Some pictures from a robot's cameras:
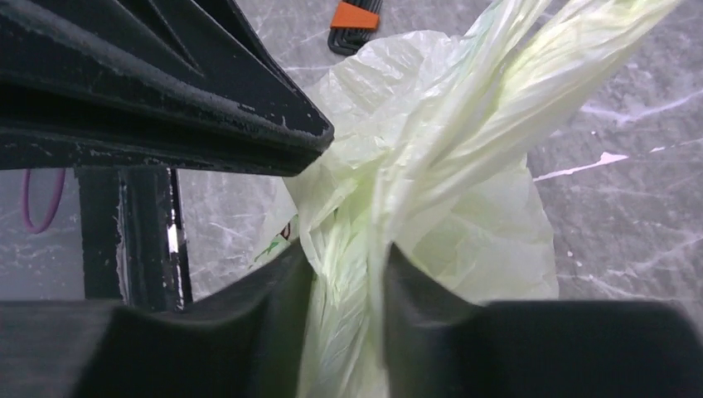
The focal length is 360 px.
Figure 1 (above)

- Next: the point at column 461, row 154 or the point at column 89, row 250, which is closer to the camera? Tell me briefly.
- Should be the point at column 461, row 154.
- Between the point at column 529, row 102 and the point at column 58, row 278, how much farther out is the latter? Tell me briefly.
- 275 mm.
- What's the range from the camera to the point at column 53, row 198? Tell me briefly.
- Close to 425 mm.
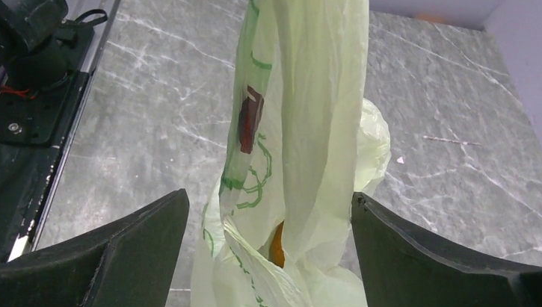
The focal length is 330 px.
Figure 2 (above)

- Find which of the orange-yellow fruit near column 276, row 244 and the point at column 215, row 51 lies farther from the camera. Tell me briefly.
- The point at column 215, row 51 is deeper.
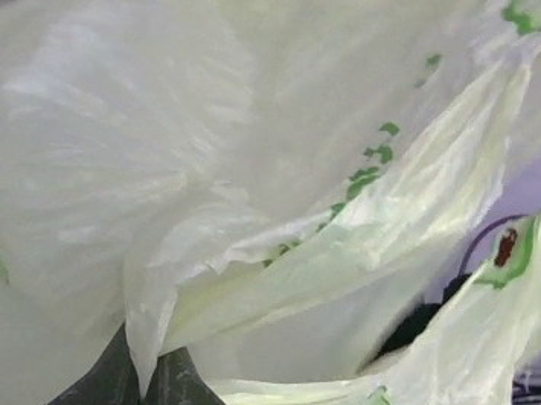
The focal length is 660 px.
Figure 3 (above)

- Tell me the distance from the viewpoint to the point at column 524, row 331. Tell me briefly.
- Somewhere near 232 mm.
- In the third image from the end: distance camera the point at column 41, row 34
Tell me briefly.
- Approximately 61 mm.
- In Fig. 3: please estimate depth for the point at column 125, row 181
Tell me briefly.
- It's about 170 mm away.
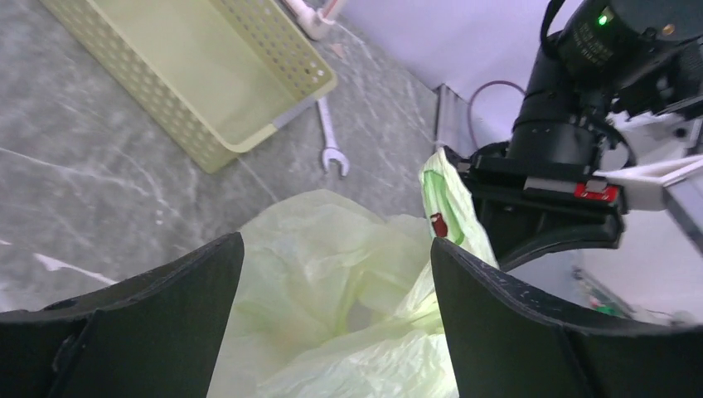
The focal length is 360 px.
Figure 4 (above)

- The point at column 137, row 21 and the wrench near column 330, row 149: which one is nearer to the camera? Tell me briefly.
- Closer: the point at column 137, row 21
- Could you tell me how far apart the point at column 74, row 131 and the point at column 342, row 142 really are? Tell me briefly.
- About 340 mm.
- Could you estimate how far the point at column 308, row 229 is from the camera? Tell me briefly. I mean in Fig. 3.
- I'd say 146 mm.
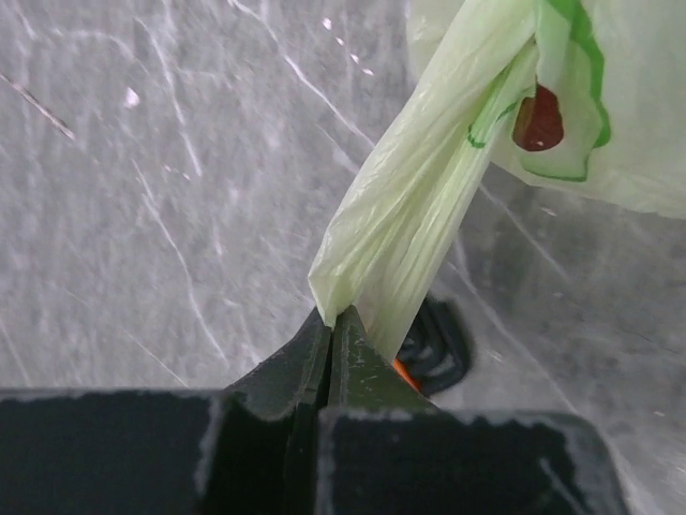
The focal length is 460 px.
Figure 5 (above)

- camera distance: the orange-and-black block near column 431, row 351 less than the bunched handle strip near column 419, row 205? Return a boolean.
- False
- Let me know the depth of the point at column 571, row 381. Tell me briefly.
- It's 163 mm away.
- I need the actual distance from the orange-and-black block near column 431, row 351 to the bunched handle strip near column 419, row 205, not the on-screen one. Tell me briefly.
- Somewhere around 71 mm.
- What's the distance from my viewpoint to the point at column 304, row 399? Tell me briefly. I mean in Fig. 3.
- 170 mm from the camera.
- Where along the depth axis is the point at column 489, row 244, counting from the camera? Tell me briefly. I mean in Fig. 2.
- It's roughly 425 mm from the lens.
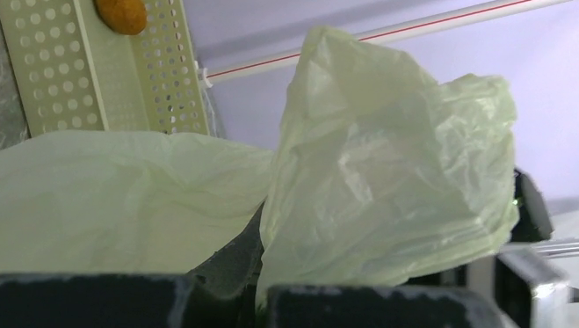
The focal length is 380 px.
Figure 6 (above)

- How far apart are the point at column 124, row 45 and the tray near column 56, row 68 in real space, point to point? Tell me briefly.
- Approximately 194 mm.
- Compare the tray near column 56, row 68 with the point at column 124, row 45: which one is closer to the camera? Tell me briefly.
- That's the tray near column 56, row 68.
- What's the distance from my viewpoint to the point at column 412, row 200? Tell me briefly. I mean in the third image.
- Looks like 160 mm.
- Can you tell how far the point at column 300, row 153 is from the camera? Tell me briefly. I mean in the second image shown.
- Looks like 127 mm.
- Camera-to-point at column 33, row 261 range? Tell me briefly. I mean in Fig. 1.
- Estimated at 414 mm.
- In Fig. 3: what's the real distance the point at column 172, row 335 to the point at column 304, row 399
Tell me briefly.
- About 57 mm.
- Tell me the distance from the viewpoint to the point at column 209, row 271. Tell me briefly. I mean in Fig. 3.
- The point at column 209, row 271 sits about 136 mm away.
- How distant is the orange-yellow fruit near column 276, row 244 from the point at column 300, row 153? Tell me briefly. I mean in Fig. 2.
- The distance is about 65 mm.
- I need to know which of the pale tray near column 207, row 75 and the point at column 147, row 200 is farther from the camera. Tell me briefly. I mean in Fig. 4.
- The pale tray near column 207, row 75, I'd say.
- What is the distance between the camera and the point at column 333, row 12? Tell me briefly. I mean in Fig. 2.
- The point at column 333, row 12 sits about 106 mm away.
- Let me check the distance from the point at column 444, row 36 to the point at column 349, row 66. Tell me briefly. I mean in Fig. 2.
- Roughly 630 mm.
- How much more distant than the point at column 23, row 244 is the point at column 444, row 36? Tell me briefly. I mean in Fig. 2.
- Approximately 293 mm.
